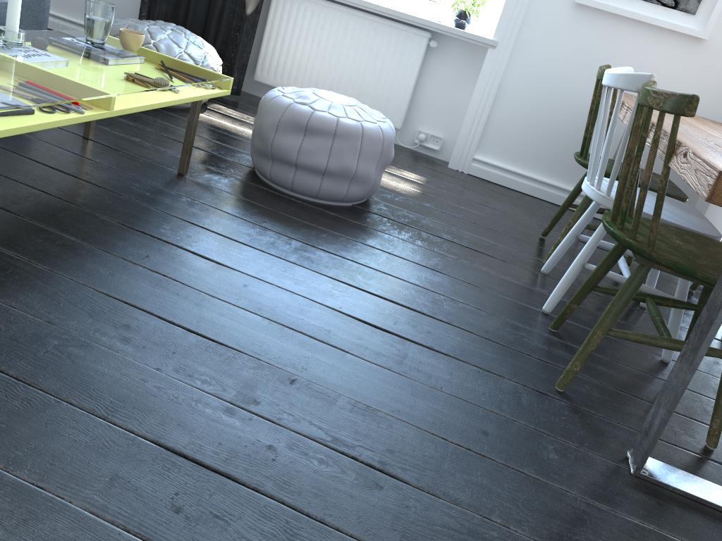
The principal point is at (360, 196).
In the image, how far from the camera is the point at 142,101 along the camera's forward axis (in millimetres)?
1833

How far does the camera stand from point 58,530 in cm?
90

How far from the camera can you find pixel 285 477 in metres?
1.11

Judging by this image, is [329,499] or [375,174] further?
[375,174]

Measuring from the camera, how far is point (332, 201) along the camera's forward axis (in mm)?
2528

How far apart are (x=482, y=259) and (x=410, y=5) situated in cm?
217

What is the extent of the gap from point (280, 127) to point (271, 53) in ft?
5.20

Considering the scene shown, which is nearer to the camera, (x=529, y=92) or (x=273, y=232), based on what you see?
(x=273, y=232)

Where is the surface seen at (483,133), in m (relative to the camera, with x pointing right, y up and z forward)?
(0.71, 0.37, 3.61)

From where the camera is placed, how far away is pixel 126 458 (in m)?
1.06

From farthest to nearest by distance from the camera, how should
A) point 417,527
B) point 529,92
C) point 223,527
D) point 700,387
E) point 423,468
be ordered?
point 529,92 > point 700,387 > point 423,468 > point 417,527 > point 223,527

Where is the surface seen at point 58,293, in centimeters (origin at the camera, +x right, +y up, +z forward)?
(-70, -22, 144)

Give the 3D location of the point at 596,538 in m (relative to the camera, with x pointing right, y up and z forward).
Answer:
(0.45, -0.66, 1.19)

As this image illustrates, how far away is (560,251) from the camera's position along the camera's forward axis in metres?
2.40

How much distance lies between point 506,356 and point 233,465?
92 centimetres

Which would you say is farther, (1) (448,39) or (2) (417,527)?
(1) (448,39)

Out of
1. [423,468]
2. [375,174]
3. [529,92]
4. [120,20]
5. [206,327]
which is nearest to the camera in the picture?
[423,468]

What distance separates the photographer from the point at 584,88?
11.2ft

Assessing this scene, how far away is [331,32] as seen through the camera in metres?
3.72

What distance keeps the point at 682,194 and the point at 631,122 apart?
0.72 metres

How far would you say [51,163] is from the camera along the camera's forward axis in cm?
211

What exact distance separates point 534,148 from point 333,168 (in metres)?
1.60

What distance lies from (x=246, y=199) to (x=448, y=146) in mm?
1791
